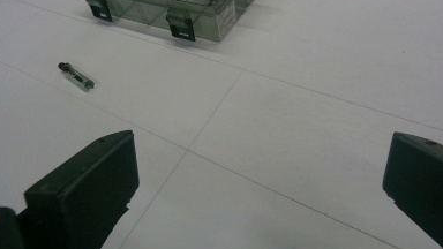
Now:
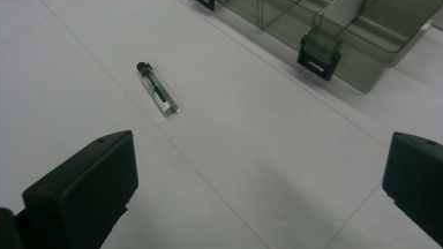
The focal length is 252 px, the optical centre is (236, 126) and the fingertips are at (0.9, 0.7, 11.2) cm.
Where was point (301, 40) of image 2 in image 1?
[167, 19]
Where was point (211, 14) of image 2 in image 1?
[111, 24]
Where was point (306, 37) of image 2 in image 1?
[168, 15]
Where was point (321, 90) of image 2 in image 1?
[192, 48]
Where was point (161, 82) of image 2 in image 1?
[79, 72]
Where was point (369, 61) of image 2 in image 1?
[208, 18]
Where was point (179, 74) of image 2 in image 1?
[92, 64]
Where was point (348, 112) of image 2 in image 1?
[211, 55]
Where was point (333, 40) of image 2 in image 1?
[182, 11]
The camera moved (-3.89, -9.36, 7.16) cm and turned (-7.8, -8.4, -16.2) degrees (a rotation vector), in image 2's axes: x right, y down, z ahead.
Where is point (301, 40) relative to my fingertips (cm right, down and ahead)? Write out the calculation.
In image 1: (167, 19)
Lens distortion: small
Corrected for the turn = (167, 19) rotated by (7.8, 8.4, 16.2) degrees = (240, -32)
Shift in y = -32 - 40 = -72 px
Pixels from centre = -32 - 126 = -158 px
Depth = (focal length * move down - pixels from centre * move ahead) / shift = (252 * (-9.36) - (-158) * 7.16) / (-72) = (-2358.72 - (-1131.28)) / (-72) = -1227.44 / (-72) = 17.0 cm
Right of the camera = (x - centre x) * depth / focal length = (301 - 236) * 17.0 / 252 = 4.4 cm
Down from the camera = (y - centre y) * depth / focal length = (40 - 126) * 17.0 / 252 = -5.8 cm
From the fingertips = (right, down, depth) - fingertips = (4.4, -5.8, 17.0) - (0.9, 0.7, 11.2) = (3.5, -6.5, 5.8) cm
Between the fingers? no
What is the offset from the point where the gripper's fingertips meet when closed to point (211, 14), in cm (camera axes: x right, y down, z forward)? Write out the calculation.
In image 1: (111, 24)
Lens distortion: small
Corrected for the turn = (111, 24) rotated by (7.8, 8.4, 16.2) degrees = (185, -39)
Shift in y = -39 - 14 = -53 px
Pixels from centre = -39 - 126 = -165 px
Depth = (focal length * move down - pixels from centre * move ahead) / shift = (252 * (-9.36) - (-165) * 7.16) / (-53) = (-2358.72 - (-1181.4)) / (-53) = -1177.32 / (-53) = 22.2 cm
Right of the camera = (x - centre x) * depth / focal length = (211 - 236) * 22.2 / 252 = -2.2 cm
Down from the camera = (y - centre y) * depth / focal length = (14 - 126) * 22.2 / 252 = -9.9 cm
From the fingertips = (right, down, depth) - fingertips = (-2.2, -9.9, 22.2) - (0.9, 0.7, 11.2) = (-3.1, -10.6, 11.0) cm
Between the fingers? no
